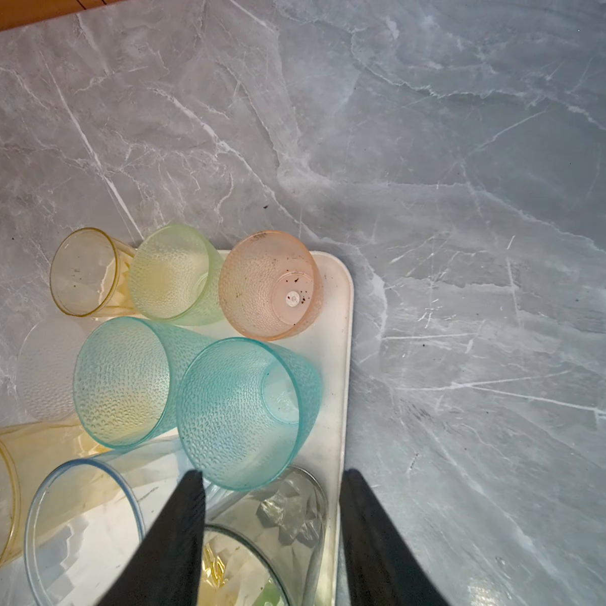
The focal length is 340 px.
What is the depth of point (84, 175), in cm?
42.2
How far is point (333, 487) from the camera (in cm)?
27.9
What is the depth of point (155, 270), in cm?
26.6
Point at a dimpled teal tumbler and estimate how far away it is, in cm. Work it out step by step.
Location: (244, 445)
Edges: (181, 380), (302, 443)
Size in pixels = √((302 − 181)² + (443 − 380)²) = 136 px
Physical size ≈ 8.0 cm
Depth = focal length × physical size ÷ size in pixels = 340 × 8.0 ÷ 136 = 20.0 cm
